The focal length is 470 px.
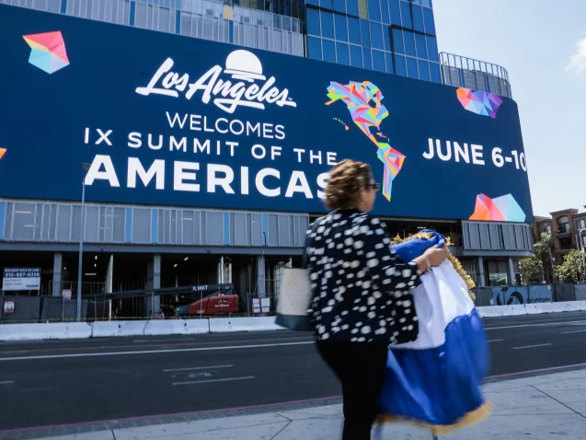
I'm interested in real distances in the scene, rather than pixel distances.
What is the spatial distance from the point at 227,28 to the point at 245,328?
95.1 ft

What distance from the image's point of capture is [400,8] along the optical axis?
48.7 metres

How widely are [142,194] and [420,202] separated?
79.0 feet

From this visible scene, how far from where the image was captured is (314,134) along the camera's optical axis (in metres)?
39.8

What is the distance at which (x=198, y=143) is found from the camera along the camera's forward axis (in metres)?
35.7

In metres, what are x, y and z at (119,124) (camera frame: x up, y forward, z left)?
(6.91, 33.86, 12.62)

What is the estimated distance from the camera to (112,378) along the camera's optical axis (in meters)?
8.25

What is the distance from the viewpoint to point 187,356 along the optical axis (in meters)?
11.3

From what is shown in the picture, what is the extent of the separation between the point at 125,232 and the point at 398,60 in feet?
103

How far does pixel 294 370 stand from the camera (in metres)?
8.99

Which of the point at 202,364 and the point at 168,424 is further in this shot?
the point at 202,364

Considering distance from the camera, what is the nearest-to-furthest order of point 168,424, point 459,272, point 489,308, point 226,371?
1. point 459,272
2. point 168,424
3. point 226,371
4. point 489,308

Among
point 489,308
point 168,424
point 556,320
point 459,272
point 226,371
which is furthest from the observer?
point 489,308

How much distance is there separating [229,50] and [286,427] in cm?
3767

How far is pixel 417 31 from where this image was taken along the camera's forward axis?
48875mm

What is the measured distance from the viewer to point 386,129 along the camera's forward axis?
139 feet

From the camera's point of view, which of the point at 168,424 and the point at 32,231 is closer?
the point at 168,424

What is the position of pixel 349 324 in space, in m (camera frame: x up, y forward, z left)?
(-0.55, 2.48, -0.29)

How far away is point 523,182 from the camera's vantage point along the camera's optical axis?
49.4m

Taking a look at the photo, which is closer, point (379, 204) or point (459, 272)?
point (459, 272)

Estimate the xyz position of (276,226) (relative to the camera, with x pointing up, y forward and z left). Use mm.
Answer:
(-554, 37669, 1335)

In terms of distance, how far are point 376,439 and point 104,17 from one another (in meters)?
41.6

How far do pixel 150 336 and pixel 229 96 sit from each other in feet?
76.7
